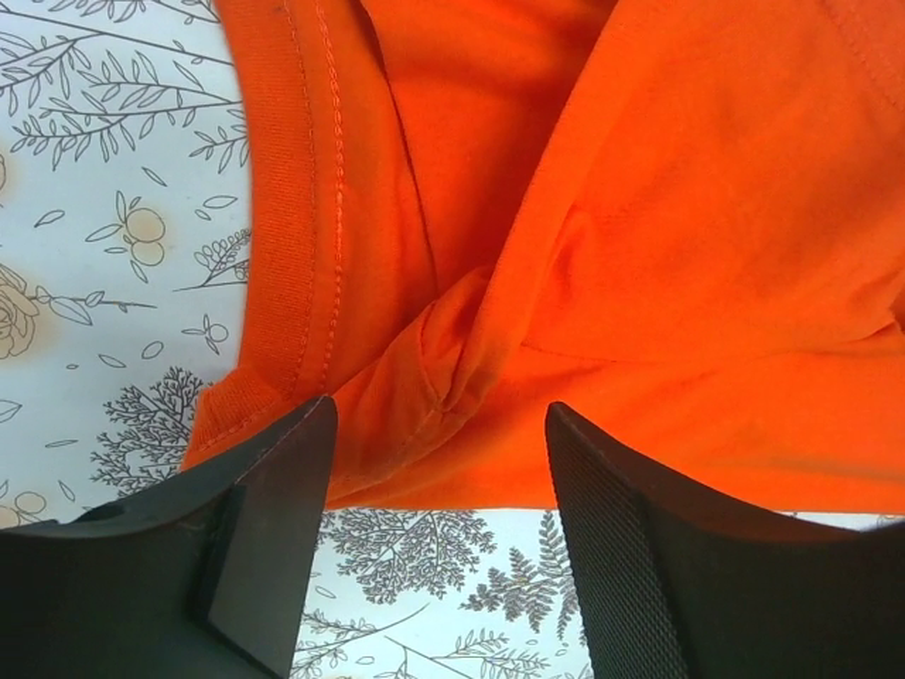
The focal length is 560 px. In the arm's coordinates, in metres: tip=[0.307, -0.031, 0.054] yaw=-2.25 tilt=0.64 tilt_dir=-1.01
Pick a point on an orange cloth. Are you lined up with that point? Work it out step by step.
Orange cloth: pixel (627, 211)
Going straight down, the gripper lands at: (431, 403)
Gap right in the image ≈ 0.067 m
Gap up in the image ≈ 0.051 m
Image right, in the arm's axes = (cos(yaw), sin(yaw)) = (cos(-2.25), sin(-2.25)) = (-0.628, -0.778)
Image up, in the arm's axes = (-sin(yaw), cos(yaw)) = (0.778, -0.628)
Move = gap right × image right + gap up × image up = 0.067 × (-0.628, -0.778) + 0.051 × (0.778, -0.628) = (-0.002, -0.084) m
Target = tip + move = (0.307, -0.031) + (-0.002, -0.084) = (0.305, -0.115) m
Distance to move = √((-0.002)² + (-0.084)²) = 0.084 m
Lined up (within 0.02 m)? 0.084 ≥ 0.02, so no
